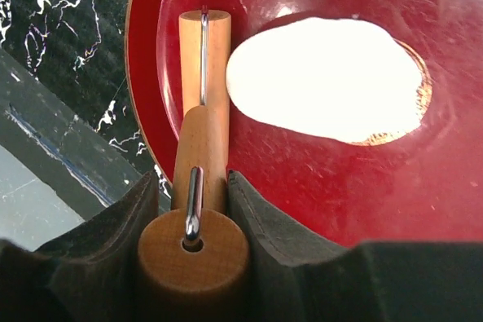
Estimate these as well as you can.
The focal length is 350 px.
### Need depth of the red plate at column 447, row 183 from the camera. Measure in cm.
21.3 centimeters

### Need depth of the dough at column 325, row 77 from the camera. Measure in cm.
20.9 centimeters

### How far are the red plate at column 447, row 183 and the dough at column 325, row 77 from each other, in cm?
10.0 centimeters

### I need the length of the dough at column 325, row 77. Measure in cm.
10.9 centimeters

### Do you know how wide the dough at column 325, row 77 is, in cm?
7.1 centimeters

